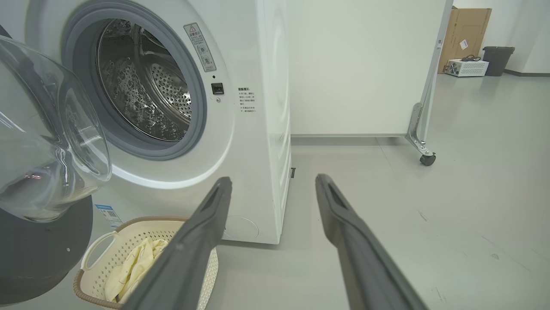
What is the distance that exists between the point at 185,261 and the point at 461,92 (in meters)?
2.390

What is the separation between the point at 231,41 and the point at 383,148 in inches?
37.56

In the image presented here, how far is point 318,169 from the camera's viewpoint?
93.5 cm

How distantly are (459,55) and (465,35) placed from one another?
20.0 centimetres

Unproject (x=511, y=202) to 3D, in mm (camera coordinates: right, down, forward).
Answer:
(811, 168, 686)

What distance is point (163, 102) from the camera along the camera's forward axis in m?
0.749

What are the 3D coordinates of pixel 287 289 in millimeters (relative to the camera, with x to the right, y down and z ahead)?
(33, 329, 511)

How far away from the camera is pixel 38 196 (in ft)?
0.925

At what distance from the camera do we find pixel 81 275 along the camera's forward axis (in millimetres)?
435

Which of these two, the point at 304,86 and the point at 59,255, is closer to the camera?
the point at 59,255

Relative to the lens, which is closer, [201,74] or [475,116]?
[201,74]

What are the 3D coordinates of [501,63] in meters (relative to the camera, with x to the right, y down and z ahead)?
(2.495, -0.968, 2.203)

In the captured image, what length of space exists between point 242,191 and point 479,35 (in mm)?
3233

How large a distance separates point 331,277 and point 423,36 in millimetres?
937

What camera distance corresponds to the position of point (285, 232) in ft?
2.151

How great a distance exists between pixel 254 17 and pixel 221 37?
0.201 feet

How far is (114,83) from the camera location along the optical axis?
1.887ft

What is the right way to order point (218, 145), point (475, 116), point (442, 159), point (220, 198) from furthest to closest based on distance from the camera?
point (475, 116) → point (442, 159) → point (218, 145) → point (220, 198)

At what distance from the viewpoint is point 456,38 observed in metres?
2.264

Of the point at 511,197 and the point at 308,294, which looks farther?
the point at 511,197

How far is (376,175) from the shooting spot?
2.879ft

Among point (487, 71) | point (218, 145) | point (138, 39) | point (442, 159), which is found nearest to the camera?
point (218, 145)

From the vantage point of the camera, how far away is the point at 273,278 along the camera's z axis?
0.537 metres
